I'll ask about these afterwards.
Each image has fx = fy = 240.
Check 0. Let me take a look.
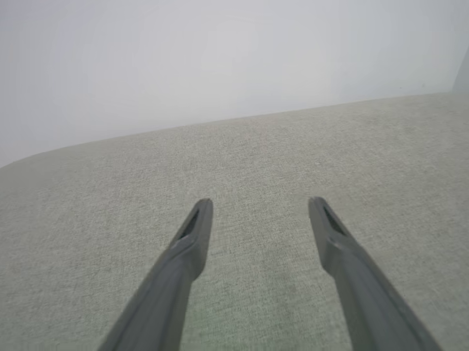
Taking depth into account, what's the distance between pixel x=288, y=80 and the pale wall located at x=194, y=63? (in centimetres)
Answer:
20.2
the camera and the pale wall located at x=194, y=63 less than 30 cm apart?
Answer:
No
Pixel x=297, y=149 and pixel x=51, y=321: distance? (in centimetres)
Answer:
25.2
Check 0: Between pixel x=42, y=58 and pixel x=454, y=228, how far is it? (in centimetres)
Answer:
61.6
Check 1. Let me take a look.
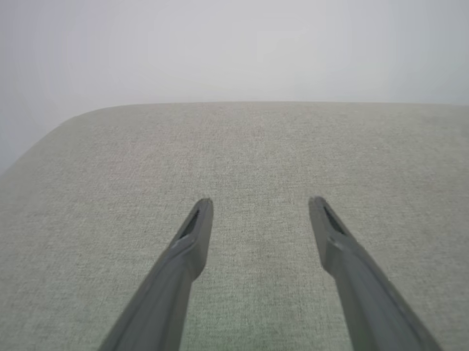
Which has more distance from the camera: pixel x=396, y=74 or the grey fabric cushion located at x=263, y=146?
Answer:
pixel x=396, y=74
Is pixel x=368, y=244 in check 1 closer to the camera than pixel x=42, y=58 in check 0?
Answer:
Yes
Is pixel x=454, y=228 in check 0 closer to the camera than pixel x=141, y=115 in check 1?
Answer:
Yes
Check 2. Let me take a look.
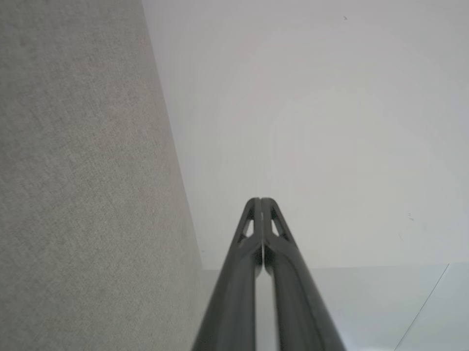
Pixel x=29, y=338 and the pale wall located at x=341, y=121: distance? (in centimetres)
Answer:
57.4
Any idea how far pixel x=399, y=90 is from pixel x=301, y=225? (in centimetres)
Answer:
43.9
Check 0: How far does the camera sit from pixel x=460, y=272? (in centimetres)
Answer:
14.3
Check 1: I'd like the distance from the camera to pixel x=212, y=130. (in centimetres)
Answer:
31.9
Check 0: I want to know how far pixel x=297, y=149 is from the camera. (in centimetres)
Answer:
27.2
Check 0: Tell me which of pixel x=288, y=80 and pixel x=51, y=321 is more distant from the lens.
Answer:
pixel x=288, y=80
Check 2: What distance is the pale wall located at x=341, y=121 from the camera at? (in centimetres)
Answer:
53.0
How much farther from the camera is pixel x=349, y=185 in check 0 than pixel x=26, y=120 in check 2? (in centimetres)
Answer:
5.2
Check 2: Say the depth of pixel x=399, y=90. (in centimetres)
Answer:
47.0
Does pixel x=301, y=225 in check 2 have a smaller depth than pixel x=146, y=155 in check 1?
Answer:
No
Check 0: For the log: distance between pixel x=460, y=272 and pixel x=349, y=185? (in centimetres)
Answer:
10.0
